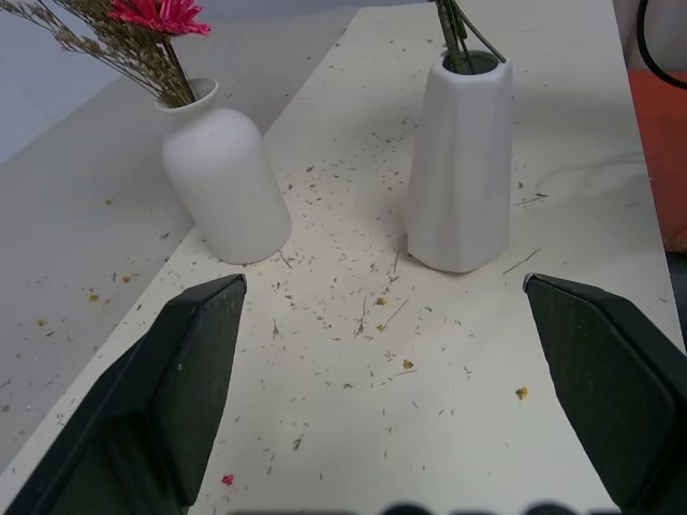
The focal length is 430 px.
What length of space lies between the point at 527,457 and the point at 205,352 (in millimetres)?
208

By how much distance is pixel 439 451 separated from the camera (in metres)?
0.233

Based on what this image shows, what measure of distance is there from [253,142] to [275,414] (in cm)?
19.0

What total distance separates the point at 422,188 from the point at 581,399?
19.9 cm

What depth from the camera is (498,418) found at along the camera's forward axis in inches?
9.36

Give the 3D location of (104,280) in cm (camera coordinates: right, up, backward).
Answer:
(-21.6, -2.0, -38.2)

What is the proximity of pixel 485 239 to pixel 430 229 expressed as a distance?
0.134 ft

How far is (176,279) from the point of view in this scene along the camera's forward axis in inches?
14.43

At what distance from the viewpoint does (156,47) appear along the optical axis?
256 mm

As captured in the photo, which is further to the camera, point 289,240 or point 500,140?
point 289,240

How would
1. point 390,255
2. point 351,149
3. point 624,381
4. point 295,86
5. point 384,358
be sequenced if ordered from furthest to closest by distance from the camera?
1. point 295,86
2. point 351,149
3. point 390,255
4. point 384,358
5. point 624,381

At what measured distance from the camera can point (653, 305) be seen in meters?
0.264

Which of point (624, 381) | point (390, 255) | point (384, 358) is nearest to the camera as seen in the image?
point (624, 381)

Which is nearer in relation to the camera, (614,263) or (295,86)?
(614,263)

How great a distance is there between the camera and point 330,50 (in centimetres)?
64.2

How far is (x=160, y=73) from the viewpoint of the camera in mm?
269

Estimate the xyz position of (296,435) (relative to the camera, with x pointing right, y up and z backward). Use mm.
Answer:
(-28, -107, -255)

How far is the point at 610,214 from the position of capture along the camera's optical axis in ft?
1.055

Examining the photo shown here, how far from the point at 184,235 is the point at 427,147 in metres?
0.258

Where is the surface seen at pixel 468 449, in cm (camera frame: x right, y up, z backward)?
(6.9, -10.5, -23.1)

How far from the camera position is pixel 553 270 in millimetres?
296

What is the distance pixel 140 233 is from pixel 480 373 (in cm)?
34.1

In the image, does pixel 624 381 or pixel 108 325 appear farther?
pixel 108 325
